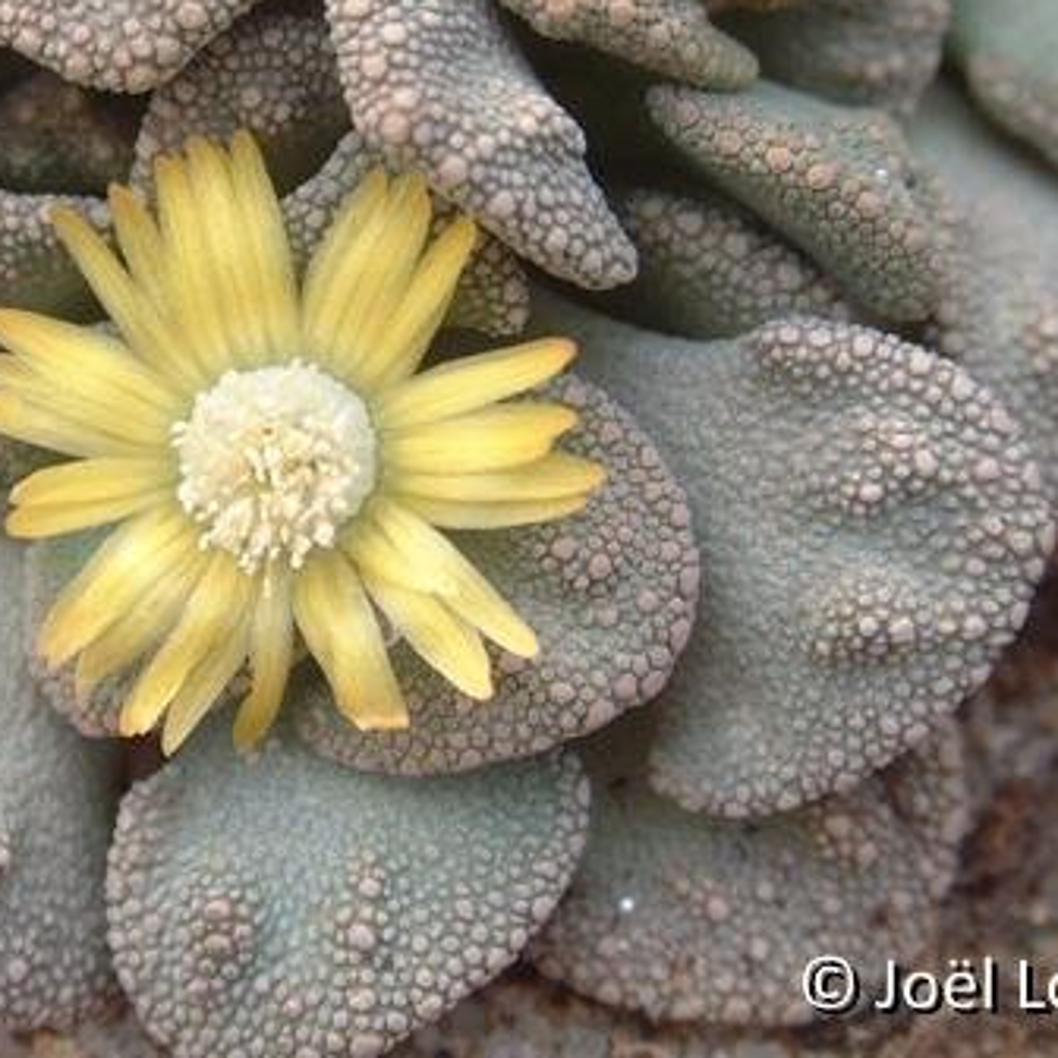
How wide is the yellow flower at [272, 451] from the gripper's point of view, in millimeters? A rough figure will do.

20

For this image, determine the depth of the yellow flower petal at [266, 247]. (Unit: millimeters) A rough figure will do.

105

